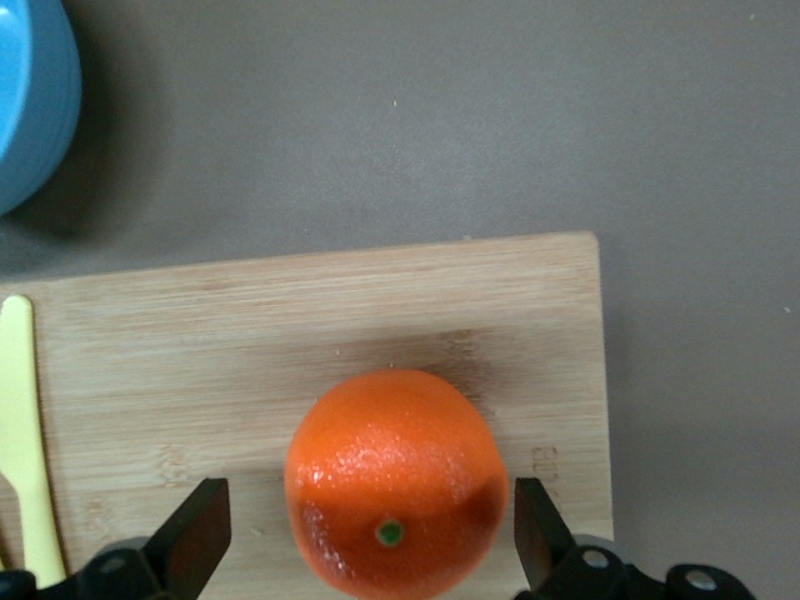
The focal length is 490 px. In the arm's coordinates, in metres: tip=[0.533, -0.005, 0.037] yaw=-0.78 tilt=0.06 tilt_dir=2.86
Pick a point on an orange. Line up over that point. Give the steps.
Orange: at (395, 478)
Spot straight below the gripper: (373, 488)
Error right in the image ≈ 0.009 m
Error up in the image ≈ 0.013 m
Image right, in the arm's axes = (cos(yaw), sin(yaw)) = (cos(-0.78), sin(-0.78)) = (0.711, -0.703)
Image up, in the arm's axes = (-sin(yaw), cos(yaw)) = (0.703, 0.711)
Move = error right × image right + error up × image up = 0.009 × (0.711, -0.703) + 0.013 × (0.703, 0.711) = (0.016, 0.003) m
Goal = tip + move = (0.533, -0.005) + (0.016, 0.003) = (0.549, -0.002) m
Length of the move = √(0.016² + 0.003²) = 0.016 m
Lined up before the move (within 0.02 m)? 0.016 < 0.02, so yes
